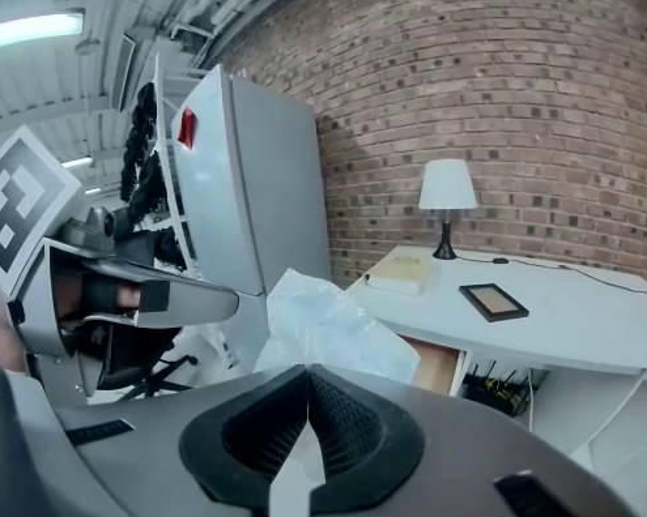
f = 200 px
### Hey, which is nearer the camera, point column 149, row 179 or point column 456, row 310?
Point column 456, row 310

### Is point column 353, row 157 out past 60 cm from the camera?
Yes

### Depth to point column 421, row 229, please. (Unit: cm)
87.9 cm

